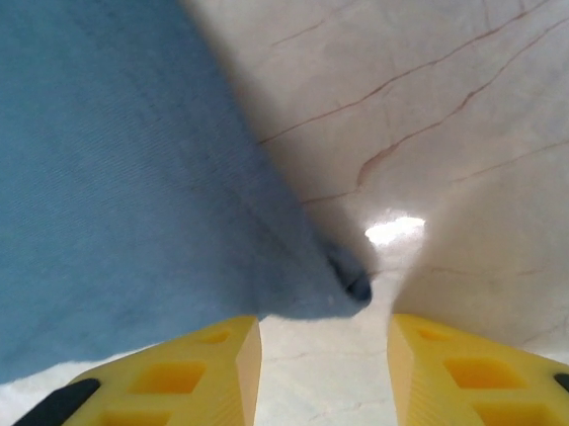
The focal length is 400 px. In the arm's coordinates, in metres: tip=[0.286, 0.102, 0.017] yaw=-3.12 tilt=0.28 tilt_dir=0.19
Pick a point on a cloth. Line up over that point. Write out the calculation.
Cloth: at (151, 227)
Going straight down, the gripper lands at: (327, 320)
Offset right in the image ≈ -0.044 m
Offset up in the image ≈ 0.020 m
Image right, in the arm's axes = (cos(yaw), sin(yaw)) = (cos(-3.12), sin(-3.12)) = (-1.000, -0.022)
Image up, in the arm's axes = (-sin(yaw), cos(yaw)) = (0.022, -1.000)
Move = offset right × image right + offset up × image up = -0.044 × (-1.000, -0.022) + 0.020 × (0.022, -1.000) = (0.044, -0.019) m
New position = tip + move = (0.286, 0.102) + (0.044, -0.019) = (0.330, 0.083) m
Distance to move = √(0.044² + (-0.019)²) = 0.048 m
Lined up to begin with (within 0.02 m)? 0.048 ≥ 0.02, so no
